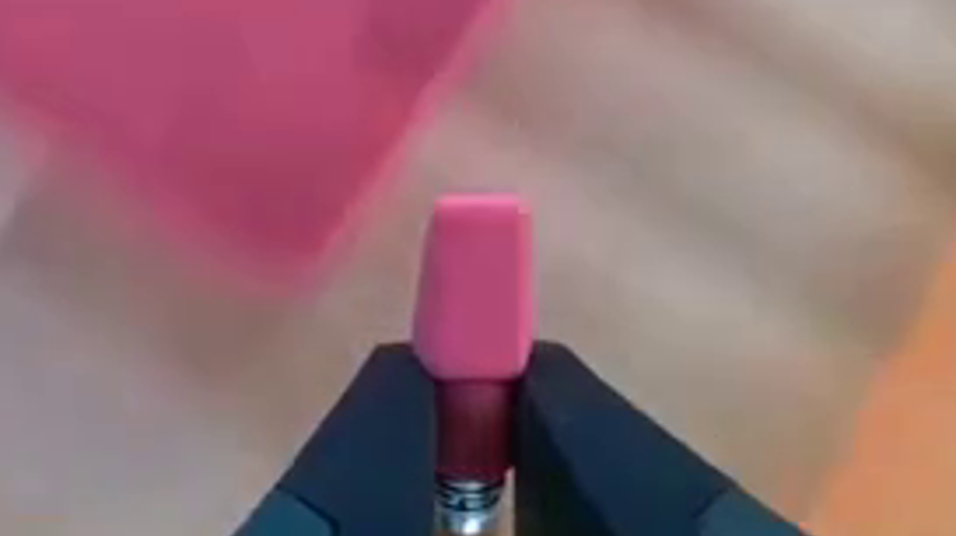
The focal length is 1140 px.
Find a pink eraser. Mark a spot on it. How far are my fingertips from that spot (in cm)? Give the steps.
Where the fingertips would meet: pixel (482, 396), depth: about 10.9 cm
Pink eraser: pixel (478, 257), depth: about 10.2 cm
Ahead = object depth - fingertip depth = 10.2 - 10.9 = -0.7 cm
Right of the fingertips: about -0.1 cm
Down from the fingertips: about -1.4 cm
Total distance = sqrt(ahead^2 + right^2 + down^2) = sqrt((-0.7)^2 + (-0.1)^2 + (-1.4)^2) = 1.6 cm
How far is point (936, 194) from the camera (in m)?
0.271
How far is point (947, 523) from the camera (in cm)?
25.6
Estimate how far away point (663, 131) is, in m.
0.277
